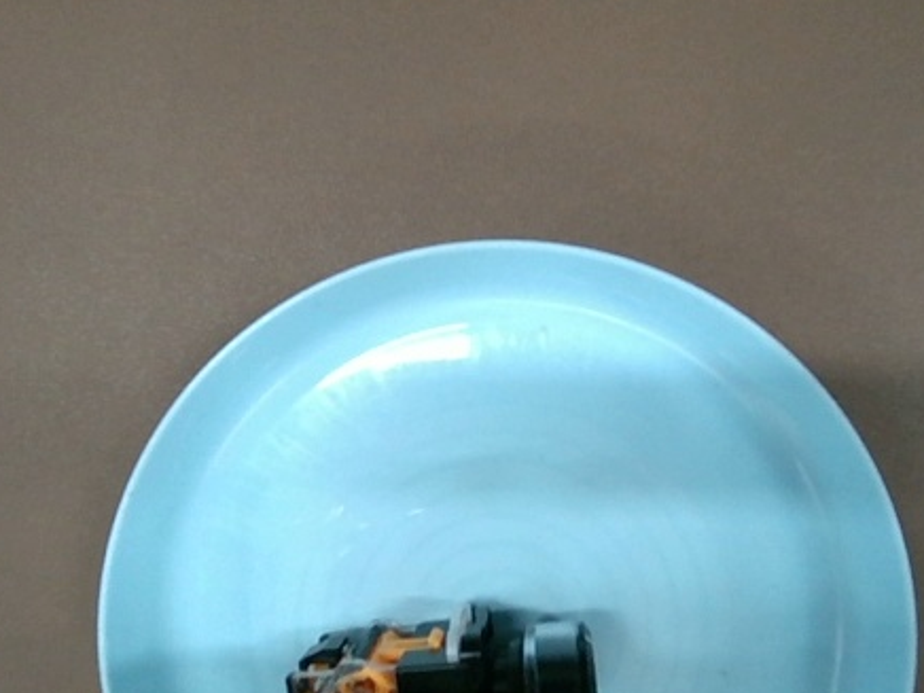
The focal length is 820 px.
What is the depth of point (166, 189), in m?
0.197
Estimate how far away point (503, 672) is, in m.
0.179
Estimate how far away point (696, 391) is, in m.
0.188
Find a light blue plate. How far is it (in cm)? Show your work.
Position in the image: (518, 424)
Opposite edges: (102, 600), (912, 600)
Apparent span = 912 − 102 = 810 px
Physical span ≈ 18.2 cm
Distance from the camera = focal length × physical span / apparent span = 820 × 18.2 / 810 = 18.4 cm
